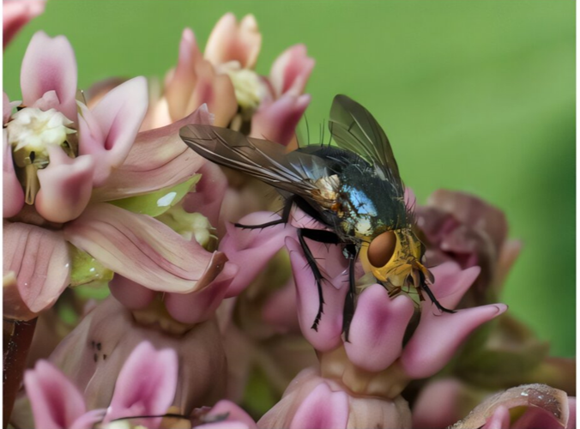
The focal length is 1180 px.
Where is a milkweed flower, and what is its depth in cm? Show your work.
Pixel: (90, 189)
Edges: (41, 32), (116, 271)
Apparent size = √((116 − 41)² + (271 − 32)²) = 250 px
Real size ≈ 1.2 cm
Distance = focal length × real size ÷ apparent size = 1180 × 1.2 ÷ 250 = 5.7 cm
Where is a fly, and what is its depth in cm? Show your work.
Pixel: (336, 196)
Edges: (187, 126), (452, 311)
Apparent size = √((452 − 187)² + (311 − 126)²) = 323 px
Real size ≈ 1.6 cm
Distance = focal length × real size ÷ apparent size = 1180 × 1.6 ÷ 323 = 5.8 cm
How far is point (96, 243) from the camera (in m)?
0.055
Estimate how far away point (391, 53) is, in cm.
6.6
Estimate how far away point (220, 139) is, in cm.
5.7
